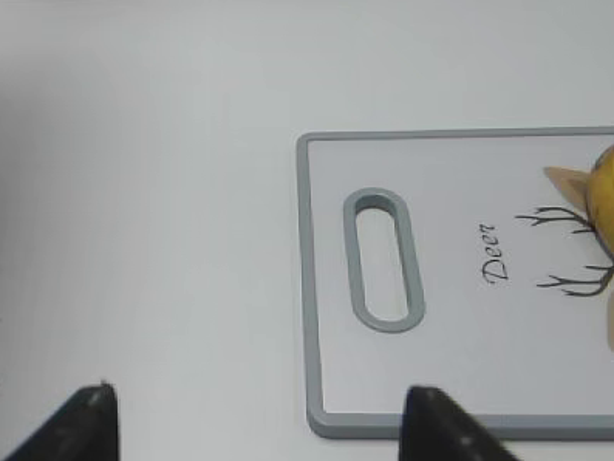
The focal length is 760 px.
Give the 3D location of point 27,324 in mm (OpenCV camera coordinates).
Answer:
(-161, 54, 425)

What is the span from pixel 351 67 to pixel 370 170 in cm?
12.7

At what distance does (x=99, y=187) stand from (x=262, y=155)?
114 mm

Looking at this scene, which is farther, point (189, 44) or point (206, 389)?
point (189, 44)

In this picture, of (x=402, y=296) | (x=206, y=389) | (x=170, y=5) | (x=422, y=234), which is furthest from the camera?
(x=170, y=5)

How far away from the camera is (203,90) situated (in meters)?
0.580

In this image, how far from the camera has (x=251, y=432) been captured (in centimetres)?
38.2

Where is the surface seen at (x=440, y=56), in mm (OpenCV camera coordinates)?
(103, -136, 610)

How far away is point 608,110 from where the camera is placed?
0.562m

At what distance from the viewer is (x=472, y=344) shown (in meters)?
0.416

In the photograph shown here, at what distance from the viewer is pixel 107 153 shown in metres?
0.529

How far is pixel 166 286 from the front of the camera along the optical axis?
445mm

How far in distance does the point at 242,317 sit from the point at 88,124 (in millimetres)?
215

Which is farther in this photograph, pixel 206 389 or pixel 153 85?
pixel 153 85

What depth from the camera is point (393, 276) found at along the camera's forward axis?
1.476 ft

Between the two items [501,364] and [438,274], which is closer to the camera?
[501,364]

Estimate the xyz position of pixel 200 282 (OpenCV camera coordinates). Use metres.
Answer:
(-0.064, 0.031, 0.449)

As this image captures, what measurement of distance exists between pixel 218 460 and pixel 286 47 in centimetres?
36.2

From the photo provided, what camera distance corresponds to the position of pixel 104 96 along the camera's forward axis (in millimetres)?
574

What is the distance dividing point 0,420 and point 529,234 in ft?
1.048

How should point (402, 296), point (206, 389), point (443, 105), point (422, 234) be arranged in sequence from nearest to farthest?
point (206, 389), point (402, 296), point (422, 234), point (443, 105)

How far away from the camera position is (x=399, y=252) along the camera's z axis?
464mm

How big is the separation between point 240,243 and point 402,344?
121 mm
